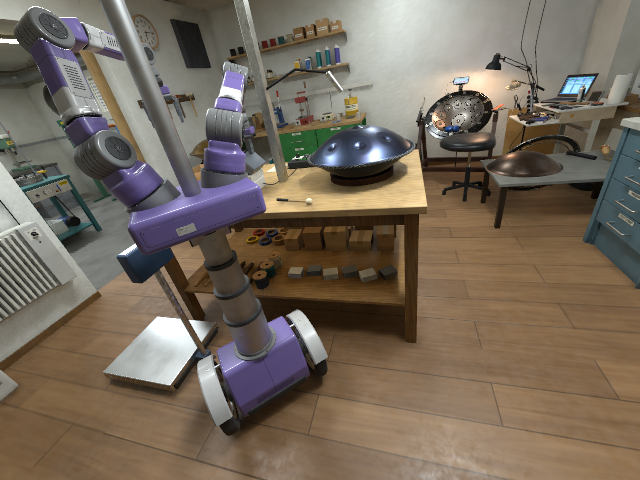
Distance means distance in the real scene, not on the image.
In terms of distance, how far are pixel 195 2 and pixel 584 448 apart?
5150mm

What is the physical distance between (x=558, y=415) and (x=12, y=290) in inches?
125.76

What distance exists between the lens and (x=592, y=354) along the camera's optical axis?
4.344 ft

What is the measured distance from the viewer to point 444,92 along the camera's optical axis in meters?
3.586

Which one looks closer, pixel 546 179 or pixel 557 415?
pixel 557 415

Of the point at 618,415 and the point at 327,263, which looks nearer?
the point at 618,415

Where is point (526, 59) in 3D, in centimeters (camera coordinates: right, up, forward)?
(244.1, 213.3, 321.5)

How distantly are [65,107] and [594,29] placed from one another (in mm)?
4623

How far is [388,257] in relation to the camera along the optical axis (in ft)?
5.809

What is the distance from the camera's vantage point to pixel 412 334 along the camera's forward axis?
4.939 ft

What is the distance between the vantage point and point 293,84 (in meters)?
4.001

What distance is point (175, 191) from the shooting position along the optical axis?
0.867m

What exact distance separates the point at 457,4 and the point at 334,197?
343.0 cm

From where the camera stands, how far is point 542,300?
1.646 m

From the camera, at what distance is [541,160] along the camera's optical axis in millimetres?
2215

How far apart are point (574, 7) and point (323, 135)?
297.4 centimetres

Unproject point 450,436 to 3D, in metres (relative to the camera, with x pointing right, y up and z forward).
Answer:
(0.543, -0.818, 1.133)

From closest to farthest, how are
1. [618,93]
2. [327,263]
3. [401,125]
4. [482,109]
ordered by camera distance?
[327,263], [618,93], [482,109], [401,125]

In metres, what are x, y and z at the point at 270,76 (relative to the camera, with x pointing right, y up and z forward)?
(-0.704, 2.324, 3.868)

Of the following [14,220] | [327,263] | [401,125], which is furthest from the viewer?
[401,125]

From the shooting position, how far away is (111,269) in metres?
2.904

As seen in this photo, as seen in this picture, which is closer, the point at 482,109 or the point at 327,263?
the point at 327,263

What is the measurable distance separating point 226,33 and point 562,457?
5.223 meters
